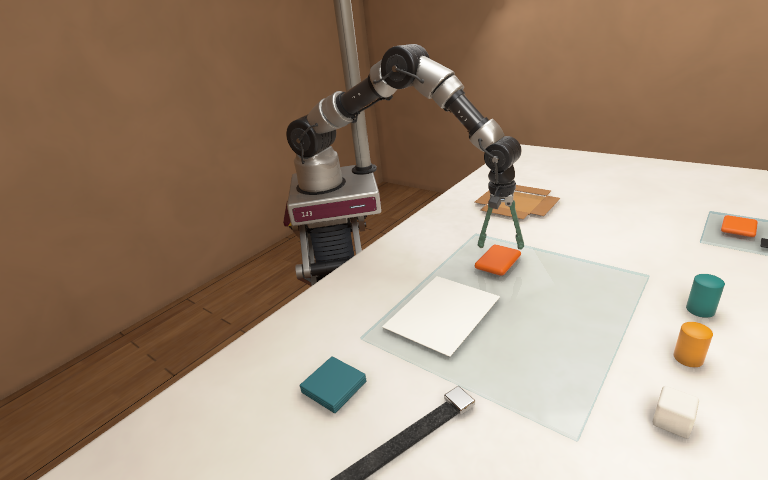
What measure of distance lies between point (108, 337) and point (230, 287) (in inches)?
26.60

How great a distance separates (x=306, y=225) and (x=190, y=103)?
139.2 cm

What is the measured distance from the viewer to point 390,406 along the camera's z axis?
867 millimetres

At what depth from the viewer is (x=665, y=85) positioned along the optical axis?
235.8 cm

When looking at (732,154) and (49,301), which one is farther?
(732,154)

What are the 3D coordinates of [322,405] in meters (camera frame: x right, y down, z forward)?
(-0.123, 0.332, 0.882)

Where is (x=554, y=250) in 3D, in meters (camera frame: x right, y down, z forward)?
(0.503, 0.031, 1.298)

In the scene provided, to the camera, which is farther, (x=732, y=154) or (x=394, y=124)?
(x=394, y=124)

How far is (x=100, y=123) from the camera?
2114 millimetres

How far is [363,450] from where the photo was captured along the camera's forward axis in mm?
789

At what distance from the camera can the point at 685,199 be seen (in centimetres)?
149.0

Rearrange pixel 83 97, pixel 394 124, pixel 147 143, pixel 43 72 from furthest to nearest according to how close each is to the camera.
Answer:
1. pixel 394 124
2. pixel 147 143
3. pixel 83 97
4. pixel 43 72

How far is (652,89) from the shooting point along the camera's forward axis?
2.402m

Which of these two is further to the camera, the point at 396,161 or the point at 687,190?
the point at 396,161

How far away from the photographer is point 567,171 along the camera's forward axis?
71.16 inches

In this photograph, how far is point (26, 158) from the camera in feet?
6.306

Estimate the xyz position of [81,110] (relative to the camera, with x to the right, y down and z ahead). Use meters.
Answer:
(-1.404, -0.601, 2.041)

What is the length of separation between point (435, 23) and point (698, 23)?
4.977ft

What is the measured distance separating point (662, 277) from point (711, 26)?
1752 millimetres

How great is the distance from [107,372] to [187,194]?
1.014 meters

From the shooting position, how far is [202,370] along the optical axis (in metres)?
1.011

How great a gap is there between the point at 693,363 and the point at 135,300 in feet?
8.335

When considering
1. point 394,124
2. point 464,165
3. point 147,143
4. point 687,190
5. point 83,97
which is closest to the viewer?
point 687,190
